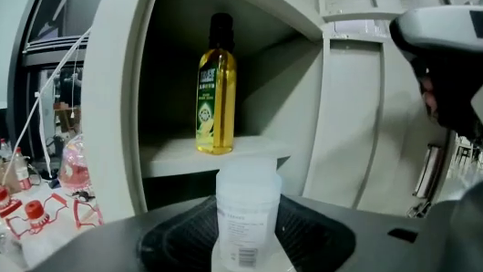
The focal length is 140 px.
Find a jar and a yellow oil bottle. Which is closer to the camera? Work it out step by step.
Jar: at (246, 212), depth ~ 7.6 cm
Yellow oil bottle: at (215, 102), depth ~ 17.7 cm
Compare the depths: 7.6 < 17.7
Closer to the camera: jar
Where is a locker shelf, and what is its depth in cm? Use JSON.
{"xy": [179, 161], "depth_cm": 15.7}
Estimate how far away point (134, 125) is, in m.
0.097
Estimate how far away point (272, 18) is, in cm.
18.5
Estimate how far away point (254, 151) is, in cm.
21.8
